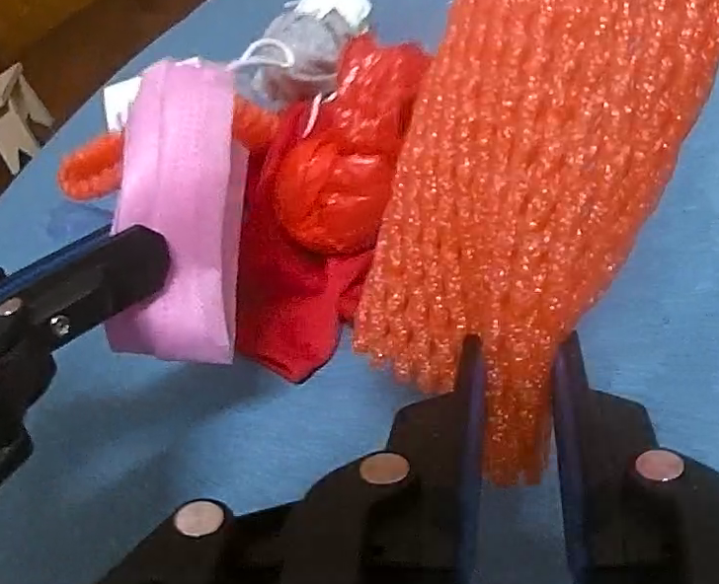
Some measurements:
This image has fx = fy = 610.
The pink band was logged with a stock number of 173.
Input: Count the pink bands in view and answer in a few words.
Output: Just one pink band.
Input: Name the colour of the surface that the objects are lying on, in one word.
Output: Blue
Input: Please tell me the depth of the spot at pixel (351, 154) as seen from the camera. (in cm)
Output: About 22.8cm
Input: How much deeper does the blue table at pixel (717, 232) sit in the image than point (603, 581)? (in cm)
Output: About 13.9cm
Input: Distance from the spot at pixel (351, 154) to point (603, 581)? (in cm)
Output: About 18.9cm
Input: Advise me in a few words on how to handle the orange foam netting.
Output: Grip it gently; it squashes easily.
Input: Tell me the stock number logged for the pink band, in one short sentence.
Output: The pink band's stock number is 173.
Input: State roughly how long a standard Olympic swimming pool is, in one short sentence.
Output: An Olympic swimming pool is 50 metres long.
